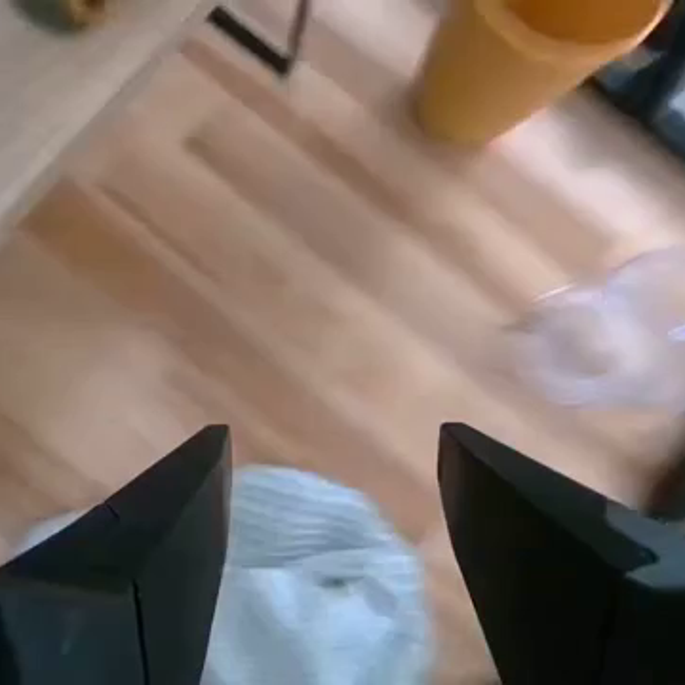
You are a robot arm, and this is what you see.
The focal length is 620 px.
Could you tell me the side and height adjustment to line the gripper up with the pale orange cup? Move 8.4 centimeters right and 8.1 centimeters up to align with the pale orange cup.
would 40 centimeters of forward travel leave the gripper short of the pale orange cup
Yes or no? No.
